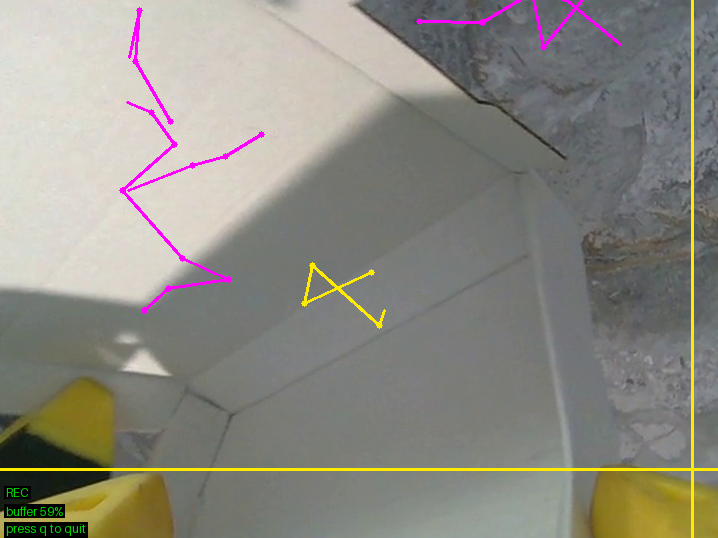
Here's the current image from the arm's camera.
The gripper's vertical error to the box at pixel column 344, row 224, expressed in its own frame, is 1.3 centimeters up.
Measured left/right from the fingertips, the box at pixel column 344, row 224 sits 1.0 centimeters left.
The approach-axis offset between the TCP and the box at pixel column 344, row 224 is 9.6 centimeters.
